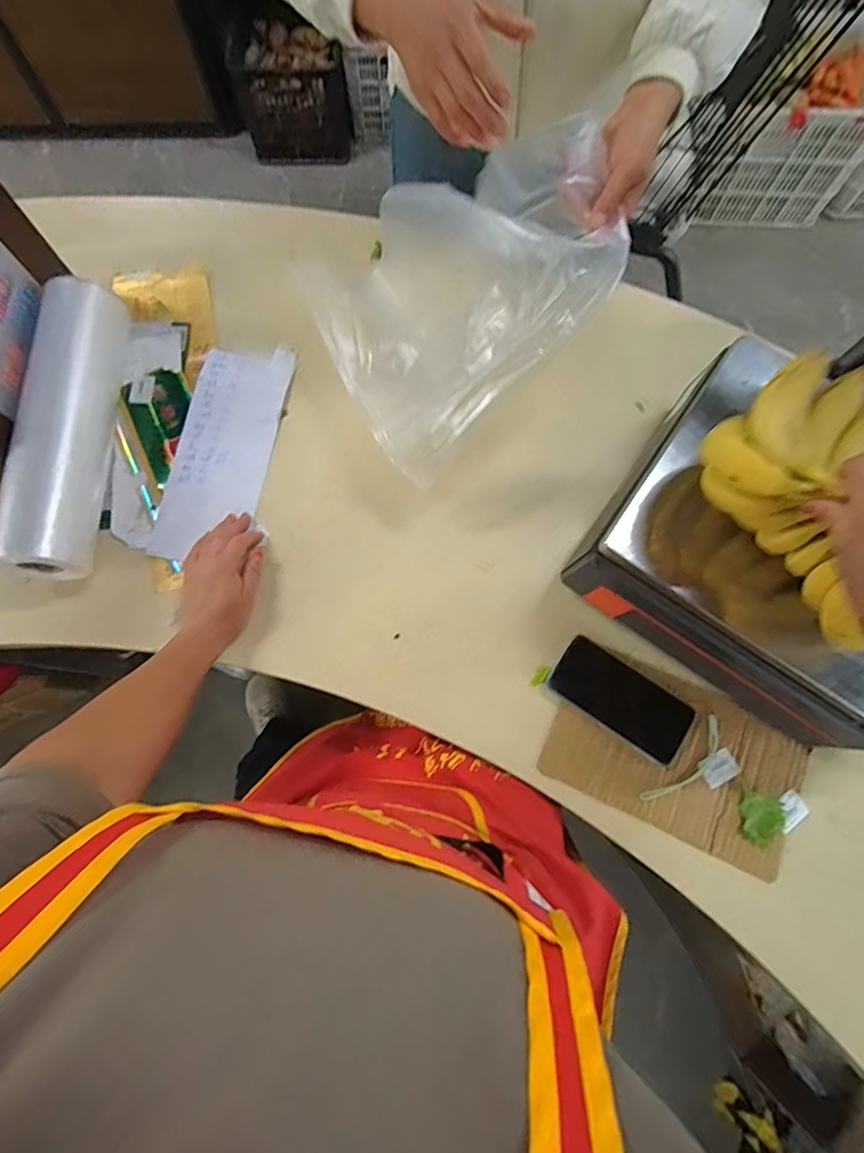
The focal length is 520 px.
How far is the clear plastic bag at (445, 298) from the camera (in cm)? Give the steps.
Edge pixels: (337, 373), (600, 136)
Physical size ≈ 39.9 cm
Size in the image = √((600 - 337)² + (373 - 136)²) = 354 px
Distance from the camera = focal length × physical size / size in the image = 520 × 39.9 / 354 = 58.6 cm
